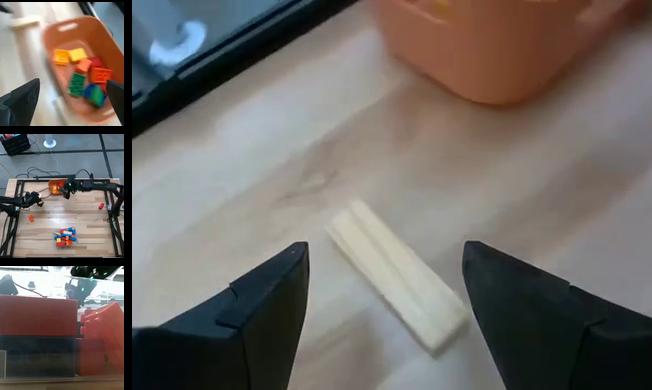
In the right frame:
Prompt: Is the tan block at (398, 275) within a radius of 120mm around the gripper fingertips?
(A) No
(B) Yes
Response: (B) Yes

